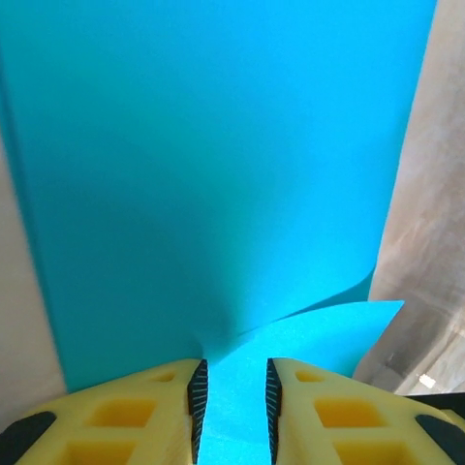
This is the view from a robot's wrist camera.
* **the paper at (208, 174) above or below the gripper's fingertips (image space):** above
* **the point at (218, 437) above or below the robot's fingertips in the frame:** below
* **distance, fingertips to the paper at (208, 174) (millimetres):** 50
